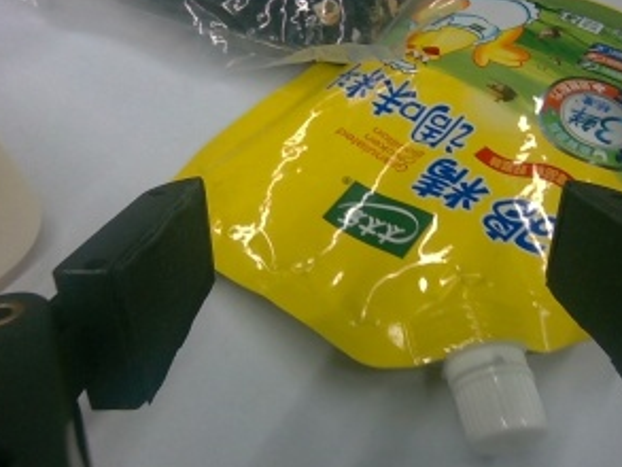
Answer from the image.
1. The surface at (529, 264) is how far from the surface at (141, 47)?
8.0 inches
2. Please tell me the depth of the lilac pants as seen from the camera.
This photo doesn't show any lilac pants.
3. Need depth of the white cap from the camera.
4.1 inches
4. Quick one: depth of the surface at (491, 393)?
4.1 inches
